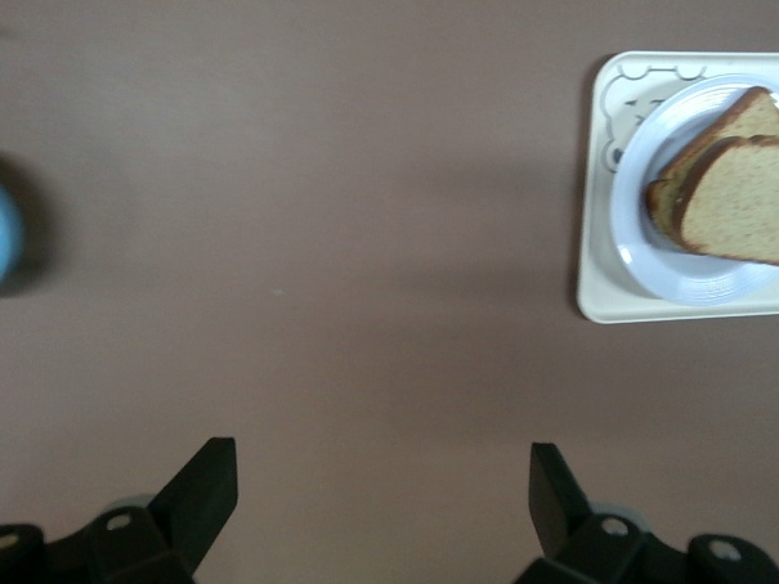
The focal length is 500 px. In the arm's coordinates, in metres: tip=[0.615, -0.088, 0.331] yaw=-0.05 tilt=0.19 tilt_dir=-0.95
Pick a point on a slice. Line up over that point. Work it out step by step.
Slice: at (748, 201)
Going straight down, the gripper lands at: (364, 265)
Gap right in the image ≈ 0.340 m
Gap up in the image ≈ 0.060 m
Image right, in the arm's axes = (cos(yaw), sin(yaw)) = (cos(-0.05), sin(-0.05)) = (0.999, -0.050)
Image up, in the arm's axes = (-sin(yaw), cos(yaw)) = (0.050, 0.999)
Move = gap right × image right + gap up × image up = 0.340 × (0.999, -0.050) + 0.060 × (0.050, 0.999) = (0.343, 0.043) m
Target = tip + move = (0.615, -0.088) + (0.343, 0.043) = (0.958, -0.045) m
Length of the move = √(0.343² + 0.043²) = 0.346 m
Lined up to begin with (within 0.02 m)? 0.346 ≥ 0.02, so no
